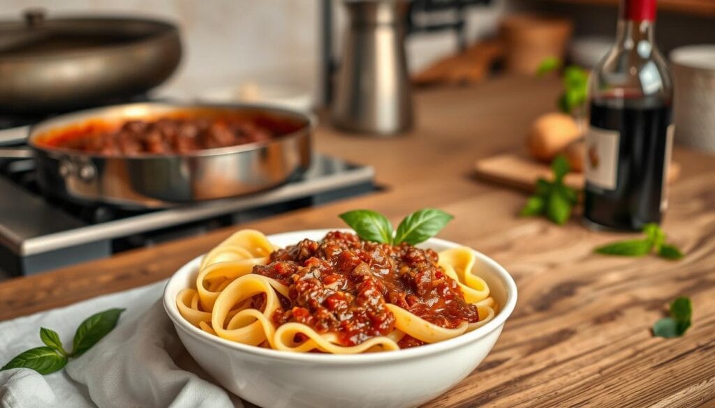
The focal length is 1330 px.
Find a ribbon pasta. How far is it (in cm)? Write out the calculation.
Position in the image: (259, 326)
Opposite edges: (179, 295), (496, 312)
Span in pixels = √((496 - 179)² + (312 - 295)²) = 317 px
Physical span ≈ 16.8 cm
Depth = focal length × physical span / span in pixels = 1330 × 16.8 / 317 = 70.5 cm
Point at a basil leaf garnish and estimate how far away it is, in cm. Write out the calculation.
Position in the image: (421, 226)
Opposite edges: (394, 238), (451, 215)
Span in pixels = √((451 - 394)² + (238 - 215)²) = 61 px
Physical span ≈ 3.5 cm
Depth = focal length × physical span / span in pixels = 1330 × 3.5 / 61 = 76.3 cm
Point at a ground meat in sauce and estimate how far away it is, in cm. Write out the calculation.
Position in the image: (362, 287)
Opposite edges: (253, 272), (476, 309)
Span in pixels = √((476 - 253)² + (309 - 272)²) = 226 px
Physical span ≈ 11.9 cm
Depth = focal length × physical span / span in pixels = 1330 × 11.9 / 226 = 70.0 cm
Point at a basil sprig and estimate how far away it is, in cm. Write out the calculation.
Position in the image: (406, 228)
Opposite edges: (345, 222), (452, 217)
Span in pixels = √((452 - 345)² + (222 - 217)²) = 107 px
Physical span ≈ 6.2 cm
Depth = focal length × physical span / span in pixels = 1330 × 6.2 / 107 = 77.1 cm
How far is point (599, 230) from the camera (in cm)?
98.4
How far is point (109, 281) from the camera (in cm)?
88.3
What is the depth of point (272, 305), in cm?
68.8
